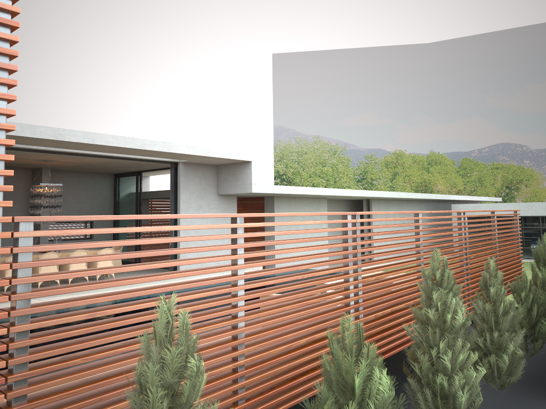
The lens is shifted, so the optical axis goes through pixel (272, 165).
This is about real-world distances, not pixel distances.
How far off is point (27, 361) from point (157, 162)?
11038 millimetres

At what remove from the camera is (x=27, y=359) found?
2603 millimetres

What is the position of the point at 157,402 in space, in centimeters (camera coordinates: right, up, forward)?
(-55, -113, 224)

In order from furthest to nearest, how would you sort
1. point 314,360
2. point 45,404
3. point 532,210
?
point 532,210 > point 314,360 > point 45,404

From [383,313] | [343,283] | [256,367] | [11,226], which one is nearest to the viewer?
[256,367]

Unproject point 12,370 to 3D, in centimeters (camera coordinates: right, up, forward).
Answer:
(-143, -113, 258)

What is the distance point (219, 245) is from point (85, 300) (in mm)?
1230

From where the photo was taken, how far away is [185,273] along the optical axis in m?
3.47

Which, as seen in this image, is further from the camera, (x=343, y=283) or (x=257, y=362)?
(x=343, y=283)

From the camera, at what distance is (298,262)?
689 inches

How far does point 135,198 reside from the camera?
16.4 meters

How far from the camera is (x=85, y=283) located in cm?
301

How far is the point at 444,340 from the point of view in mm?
4838

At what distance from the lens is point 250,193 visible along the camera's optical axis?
14.3 m

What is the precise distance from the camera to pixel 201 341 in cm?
353

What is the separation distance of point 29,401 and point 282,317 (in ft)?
7.21

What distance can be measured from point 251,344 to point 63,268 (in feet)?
31.3

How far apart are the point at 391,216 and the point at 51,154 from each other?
16499 millimetres

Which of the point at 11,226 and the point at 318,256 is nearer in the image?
the point at 318,256

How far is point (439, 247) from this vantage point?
27.6m

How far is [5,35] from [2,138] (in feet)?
1.93

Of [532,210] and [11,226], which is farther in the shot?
[532,210]

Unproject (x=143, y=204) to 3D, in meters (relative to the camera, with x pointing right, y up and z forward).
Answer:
(-5.00, -1.54, 18.20)
